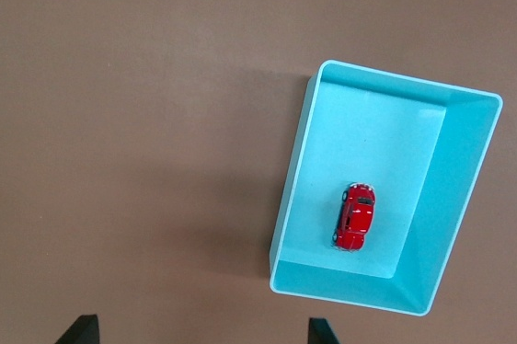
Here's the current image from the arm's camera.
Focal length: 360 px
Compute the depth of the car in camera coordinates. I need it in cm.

55.3

